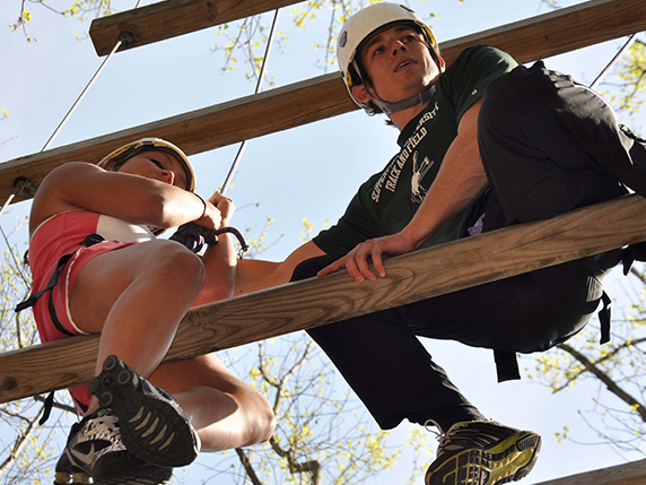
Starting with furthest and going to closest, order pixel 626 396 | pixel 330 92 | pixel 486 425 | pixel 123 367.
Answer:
1. pixel 626 396
2. pixel 330 92
3. pixel 486 425
4. pixel 123 367

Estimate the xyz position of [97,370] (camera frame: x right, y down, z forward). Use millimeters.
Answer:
(-510, 289, 1649)

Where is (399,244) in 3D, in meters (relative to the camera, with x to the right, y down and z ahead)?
(0.20, 0.01, 1.93)

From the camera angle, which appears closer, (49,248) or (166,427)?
(166,427)

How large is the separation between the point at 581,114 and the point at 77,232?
1455 millimetres

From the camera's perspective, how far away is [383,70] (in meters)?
2.94

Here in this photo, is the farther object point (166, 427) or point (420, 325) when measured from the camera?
point (420, 325)

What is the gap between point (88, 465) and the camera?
146 centimetres

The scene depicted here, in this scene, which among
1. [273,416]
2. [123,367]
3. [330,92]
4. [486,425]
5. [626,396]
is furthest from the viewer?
[626,396]

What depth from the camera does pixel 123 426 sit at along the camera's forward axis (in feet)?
4.67

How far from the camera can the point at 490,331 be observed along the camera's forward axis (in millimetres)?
2099

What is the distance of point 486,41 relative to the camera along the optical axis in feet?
11.6

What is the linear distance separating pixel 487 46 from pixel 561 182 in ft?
2.42

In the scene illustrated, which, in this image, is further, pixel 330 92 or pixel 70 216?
pixel 330 92

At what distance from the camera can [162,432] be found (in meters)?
1.45

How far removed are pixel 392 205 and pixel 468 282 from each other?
84 centimetres

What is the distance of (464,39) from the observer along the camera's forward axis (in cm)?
360

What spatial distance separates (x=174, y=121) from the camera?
3778 millimetres

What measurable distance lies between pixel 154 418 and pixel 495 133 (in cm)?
103

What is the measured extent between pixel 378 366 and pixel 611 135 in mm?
892

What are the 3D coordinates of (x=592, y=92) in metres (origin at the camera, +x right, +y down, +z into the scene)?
(0.66, -0.37, 1.80)

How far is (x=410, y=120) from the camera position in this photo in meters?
2.77

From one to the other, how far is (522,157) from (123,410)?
1076 millimetres
